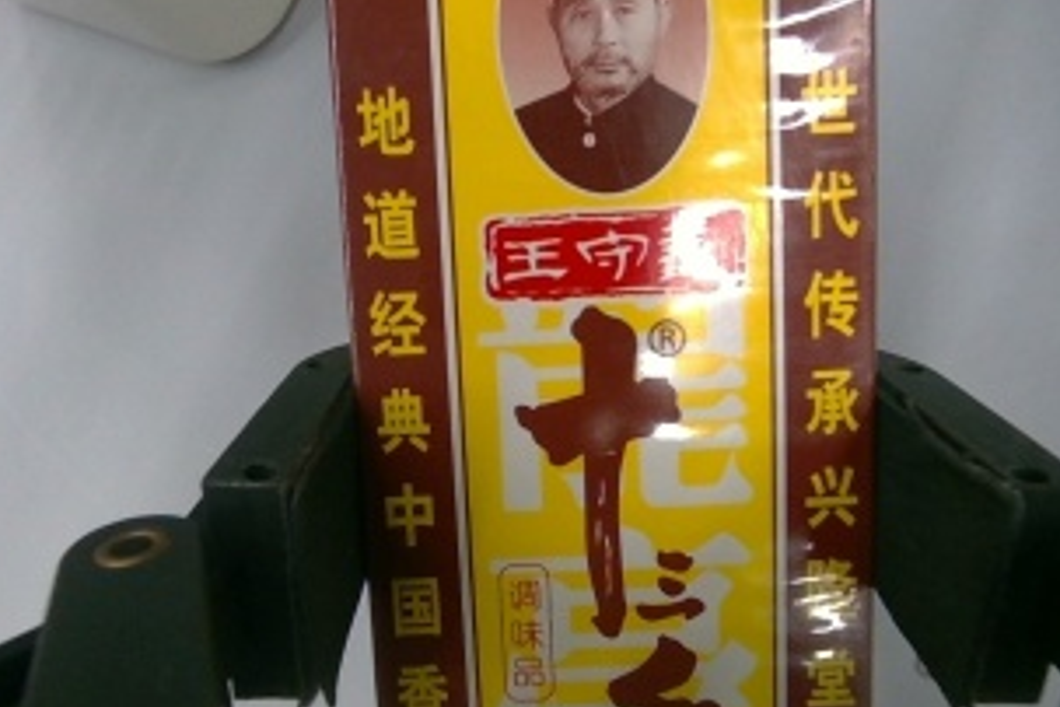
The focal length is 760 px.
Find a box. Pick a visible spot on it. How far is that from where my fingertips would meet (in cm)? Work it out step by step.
Where the fingertips would meet: pixel (590, 403), depth ≈ 11.4 cm
Box: pixel (610, 215), depth ≈ 7.5 cm
Ahead = object depth - fingertip depth = 7.5 - 11.4 = -3.9 cm
Right of the fingertips ≈ -0.1 cm
Down from the fingertips ≈ -2.1 cm
Distance = √(ahead² + right² + down²) = √((-3.9)² + (-0.1)² + (-2.1)²) = 4.4 cm
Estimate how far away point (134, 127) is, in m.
0.22
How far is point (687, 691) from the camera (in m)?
0.08
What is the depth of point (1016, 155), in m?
0.14
